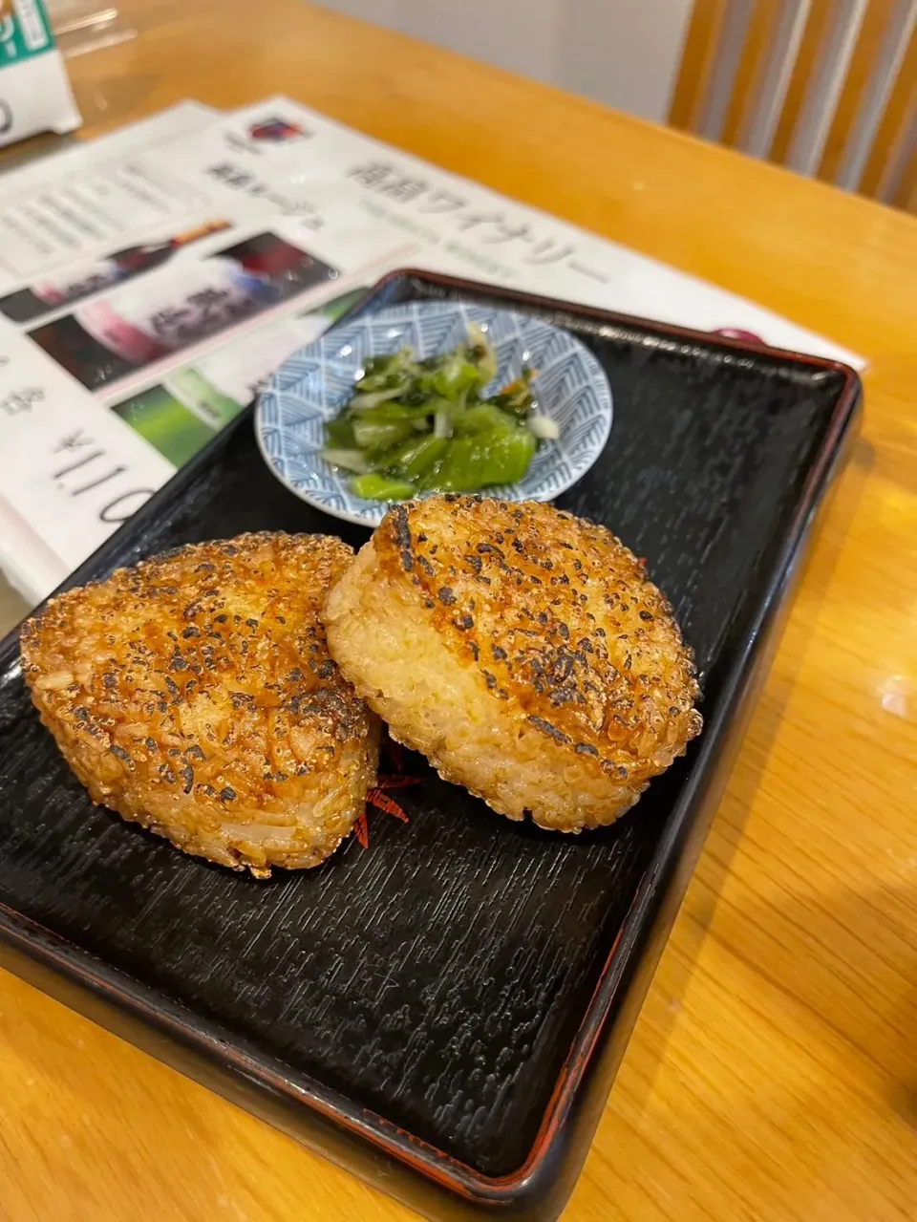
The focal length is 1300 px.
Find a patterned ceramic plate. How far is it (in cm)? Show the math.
Position in the image: (431, 336)
Endpoints: (258, 412), (607, 382)
Span in the image = √((607 − 258)² + (412 − 382)²) = 350 px
True span ≈ 8.9 cm
Distance from the camera = focal length × true span ÷ span in the image = 1300 × 8.9 ÷ 350 = 33.1 cm
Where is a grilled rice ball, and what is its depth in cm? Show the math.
Position in the image: (516, 656)
Endpoints: (362, 550), (670, 759)
Span in the image = √((670 − 362)² + (759 − 550)²) = 372 px
True span ≈ 7.0 cm
Distance from the camera = focal length × true span ÷ span in the image = 1300 × 7.0 ÷ 372 = 24.5 cm
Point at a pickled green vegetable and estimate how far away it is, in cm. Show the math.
Position in the image: (435, 424)
Endpoints: (328, 439), (552, 421)
Span in the image = √((552 − 328)² + (439 − 421)²) = 225 px
True span ≈ 5.5 cm
Distance from the camera = focal length × true span ÷ span in the image = 1300 × 5.5 ÷ 225 = 31.8 cm
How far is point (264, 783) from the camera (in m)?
0.240
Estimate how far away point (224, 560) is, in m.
0.272
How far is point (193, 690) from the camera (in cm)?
24.9
